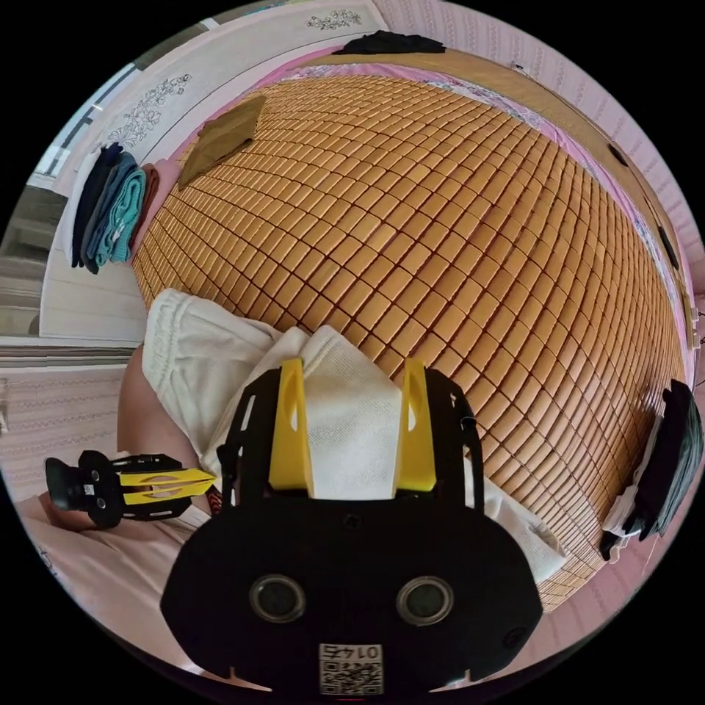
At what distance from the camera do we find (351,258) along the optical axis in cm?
20.0

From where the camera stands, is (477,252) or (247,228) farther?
(247,228)

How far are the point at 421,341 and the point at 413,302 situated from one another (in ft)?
0.128

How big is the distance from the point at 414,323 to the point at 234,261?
23.9cm

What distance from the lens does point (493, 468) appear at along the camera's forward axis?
166mm

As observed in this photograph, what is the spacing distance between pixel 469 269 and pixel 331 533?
8.96 inches

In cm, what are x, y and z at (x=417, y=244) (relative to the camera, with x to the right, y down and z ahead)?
(6.5, -11.7, 18.8)

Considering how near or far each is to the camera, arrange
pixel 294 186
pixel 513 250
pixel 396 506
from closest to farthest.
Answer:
1. pixel 396 506
2. pixel 513 250
3. pixel 294 186

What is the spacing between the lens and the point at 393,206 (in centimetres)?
19.2

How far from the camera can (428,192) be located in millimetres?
184

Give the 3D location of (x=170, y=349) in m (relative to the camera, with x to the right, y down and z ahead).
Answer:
(-0.212, -0.010, 0.181)

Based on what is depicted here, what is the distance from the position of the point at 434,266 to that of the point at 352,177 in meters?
0.159

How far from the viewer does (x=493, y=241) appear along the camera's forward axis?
0.561 ft

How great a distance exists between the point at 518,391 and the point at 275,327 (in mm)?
262

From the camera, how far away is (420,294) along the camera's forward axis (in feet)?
0.616

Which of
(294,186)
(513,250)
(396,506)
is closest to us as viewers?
(396,506)

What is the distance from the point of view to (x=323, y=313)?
20.4 cm

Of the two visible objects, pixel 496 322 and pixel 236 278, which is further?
pixel 236 278

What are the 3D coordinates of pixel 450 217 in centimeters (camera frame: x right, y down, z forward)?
(10.6, -15.5, 18.0)

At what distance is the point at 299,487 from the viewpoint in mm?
58

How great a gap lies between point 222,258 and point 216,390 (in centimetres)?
18.4

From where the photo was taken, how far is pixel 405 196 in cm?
18.9

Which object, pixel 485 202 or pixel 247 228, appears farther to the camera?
pixel 247 228
